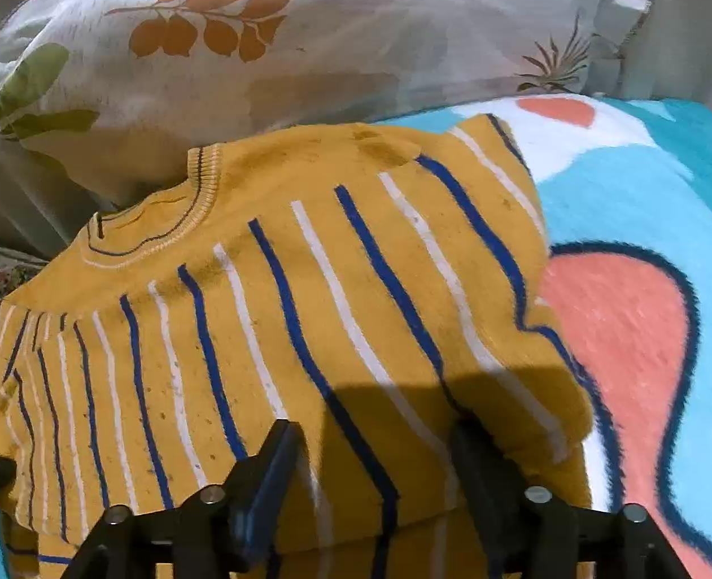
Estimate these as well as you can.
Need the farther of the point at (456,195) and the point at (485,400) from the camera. The point at (456,195)
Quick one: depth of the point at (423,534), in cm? 9.7 centimetres
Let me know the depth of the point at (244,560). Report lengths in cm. 5.6 centimetres
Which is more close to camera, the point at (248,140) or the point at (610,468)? The point at (610,468)
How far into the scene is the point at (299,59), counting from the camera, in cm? 16.0 centimetres
